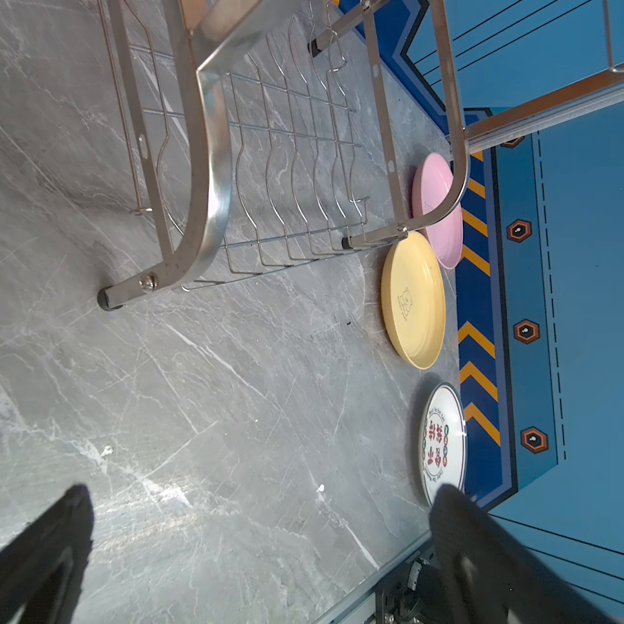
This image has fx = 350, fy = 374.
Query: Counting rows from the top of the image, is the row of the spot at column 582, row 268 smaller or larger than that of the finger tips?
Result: smaller
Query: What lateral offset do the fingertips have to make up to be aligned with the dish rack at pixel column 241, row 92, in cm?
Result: 1.9 to the left
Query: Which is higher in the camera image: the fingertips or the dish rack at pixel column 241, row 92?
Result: the dish rack at pixel column 241, row 92
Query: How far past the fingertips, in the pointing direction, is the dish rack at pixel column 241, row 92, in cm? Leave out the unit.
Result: 33.9
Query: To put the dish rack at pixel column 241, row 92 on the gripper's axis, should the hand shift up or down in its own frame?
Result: up
